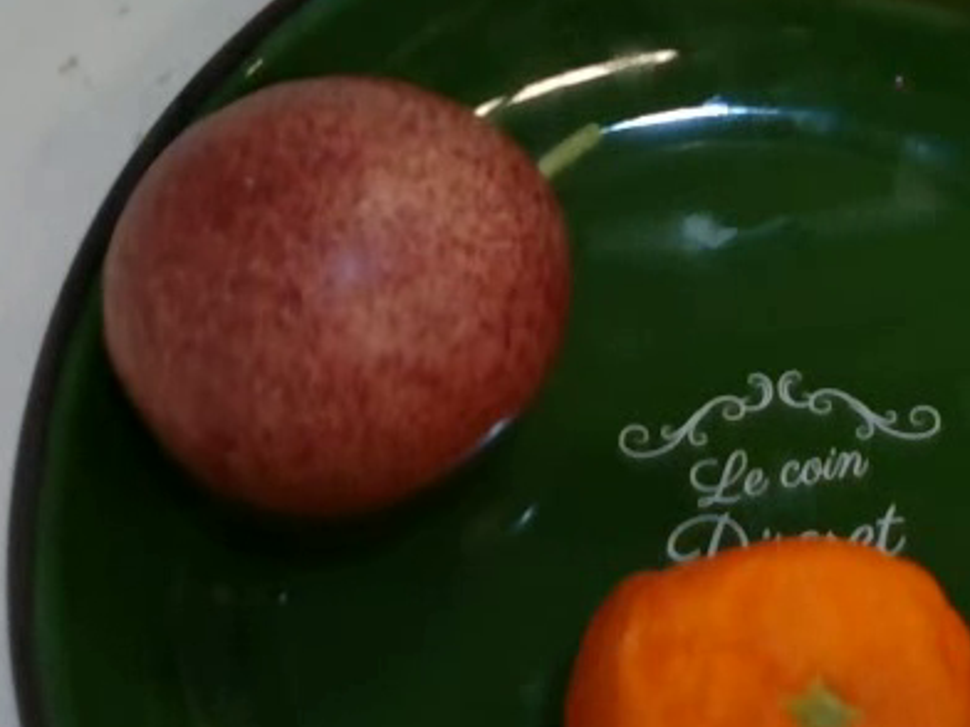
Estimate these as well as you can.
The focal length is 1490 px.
Width across the speckled red fruit at (340, 258), please.
=> My estimate is 6.5 centimeters.
